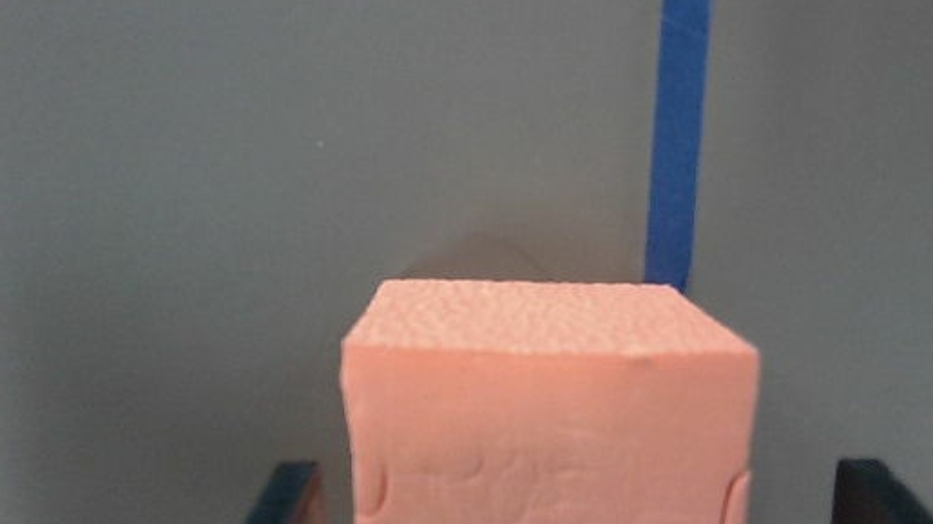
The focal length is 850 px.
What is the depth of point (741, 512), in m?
0.120
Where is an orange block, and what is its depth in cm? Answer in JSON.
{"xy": [549, 432], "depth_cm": 11.6}
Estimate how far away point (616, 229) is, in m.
0.173
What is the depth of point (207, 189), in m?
0.169
